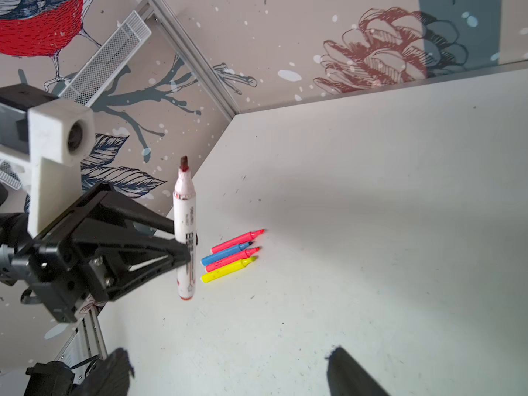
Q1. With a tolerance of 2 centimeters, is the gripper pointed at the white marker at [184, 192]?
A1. No.

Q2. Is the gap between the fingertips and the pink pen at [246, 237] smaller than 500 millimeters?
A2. Yes.

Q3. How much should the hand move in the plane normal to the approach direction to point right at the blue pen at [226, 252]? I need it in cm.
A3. 0.1 centimeters left, then 18.1 centimeters down.

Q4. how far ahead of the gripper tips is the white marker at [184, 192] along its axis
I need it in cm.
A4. 8.9 centimeters.

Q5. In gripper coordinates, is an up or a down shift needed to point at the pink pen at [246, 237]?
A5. Down.

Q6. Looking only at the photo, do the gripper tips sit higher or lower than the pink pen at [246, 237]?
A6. Lower.

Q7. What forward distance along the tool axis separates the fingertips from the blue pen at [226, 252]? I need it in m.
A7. 0.331 meters.

